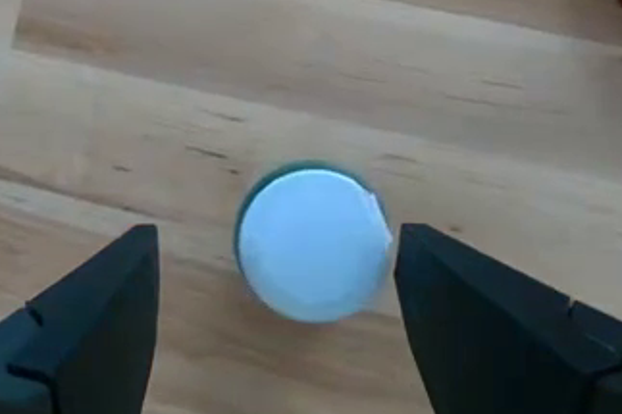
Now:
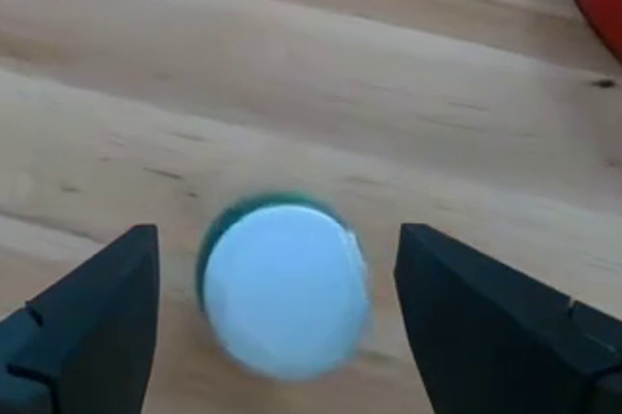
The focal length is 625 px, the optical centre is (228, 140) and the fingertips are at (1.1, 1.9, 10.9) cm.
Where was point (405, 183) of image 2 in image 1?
[437, 159]
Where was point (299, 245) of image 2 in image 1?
[324, 205]
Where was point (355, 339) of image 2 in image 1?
[378, 283]
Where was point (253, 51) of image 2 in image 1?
[288, 35]
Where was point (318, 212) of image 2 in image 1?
[342, 177]
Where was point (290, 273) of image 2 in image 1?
[316, 230]
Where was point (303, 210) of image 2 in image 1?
[329, 175]
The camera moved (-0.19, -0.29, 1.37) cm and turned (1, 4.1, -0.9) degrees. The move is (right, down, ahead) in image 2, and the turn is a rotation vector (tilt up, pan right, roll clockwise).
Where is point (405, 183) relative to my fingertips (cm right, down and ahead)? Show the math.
In image 1: (437, 159)
Lens distortion: small
Corrected for the turn = (437, 159) rotated by (-1, -4.1, 0.9) degrees = (388, 172)
Disparity in x = 388 - 405 = -17 px
Pixels from centre = 388 - 228 = 160 px
Depth = (focal length * move right - pixels from centre * move ahead) / disparity = (625 * (-0.19) - 160 * 1.37) / (-17) = (-118.75 - 219.2) / (-17) = -337.95 / (-17) = 19.9 cm
Right of the camera = (x - centre x) * depth / focal length = (405 - 228) * 19.9 / 625 = 5.6 cm
Down from the camera = (y - centre y) * depth / focal length = (183 - 140) * 19.9 / 625 = 1.4 cm
Offset = (right, down, depth) - fingertips = (5.6, 1.4, 19.9) - (1.1, 1.9, 10.9) = (4.5, -0.5, 9.0) cm
Between the fingers? no
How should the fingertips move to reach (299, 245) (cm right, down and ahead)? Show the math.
In image 1: (324, 205)
Lens distortion: small
Corrected for the turn = (324, 205) rotated by (-1, -4.1, 0.9) degrees = (278, 217)
Disparity in y = 217 - 245 = -28 px
Pixels from centre = 217 - 140 = 77 px
Depth = (focal length * move down - pixels from centre * move ahead) / disparity = (625 * (-0.29) - 77 * 1.37) / (-28) = (-181.25 - 105.49) / (-28) = -286.74 / (-28) = 10.2 cm
Right of the camera = (x - centre x) * depth / focal length = (299 - 228) * 10.2 / 625 = 1.2 cm
Down from the camera = (y - centre y) * depth / focal length = (245 - 140) * 10.2 / 625 = 1.7 cm
Offset = (right, down, depth) - fingertips = (1.2, 1.7, 10.2) - (1.1, 1.9, 10.9) = (0.1, -0.2, -0.7) cm
Between the fingers? yes
